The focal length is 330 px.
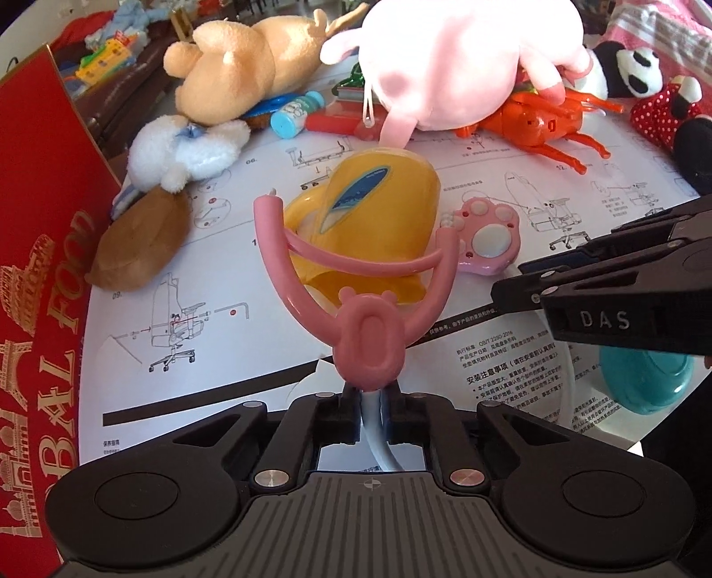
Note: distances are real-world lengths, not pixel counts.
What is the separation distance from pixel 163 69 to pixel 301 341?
235.5 cm

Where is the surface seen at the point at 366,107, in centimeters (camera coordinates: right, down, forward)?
(-0.3, -16.3, 24.3)

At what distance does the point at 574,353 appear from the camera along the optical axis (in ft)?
0.548

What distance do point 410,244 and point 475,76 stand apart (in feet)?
0.471

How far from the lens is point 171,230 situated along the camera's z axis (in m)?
0.210

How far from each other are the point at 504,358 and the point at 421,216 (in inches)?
3.49

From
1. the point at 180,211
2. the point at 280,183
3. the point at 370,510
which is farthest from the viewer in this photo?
the point at 280,183

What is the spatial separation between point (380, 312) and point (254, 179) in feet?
0.675

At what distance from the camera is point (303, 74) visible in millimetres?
285

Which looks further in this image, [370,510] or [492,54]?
[492,54]

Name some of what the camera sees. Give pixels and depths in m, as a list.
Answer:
- brown plush (142,239): 0.199 m
- white lamb (187,147): 0.233 m
- pink earpiece yoke (369,333): 0.126 m
- tan bear (240,67): 0.210 m
- big pink pig (467,62): 0.178 m
- teal lid (645,378): 0.128 m

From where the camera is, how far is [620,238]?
129mm

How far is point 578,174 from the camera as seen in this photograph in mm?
243

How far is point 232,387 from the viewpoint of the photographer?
174 mm

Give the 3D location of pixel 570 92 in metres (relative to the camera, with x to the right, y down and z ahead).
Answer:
(0.190, -0.201, 0.227)

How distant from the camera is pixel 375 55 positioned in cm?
19.8

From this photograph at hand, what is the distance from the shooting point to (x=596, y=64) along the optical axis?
0.253m

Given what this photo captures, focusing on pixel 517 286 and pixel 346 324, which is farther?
pixel 517 286
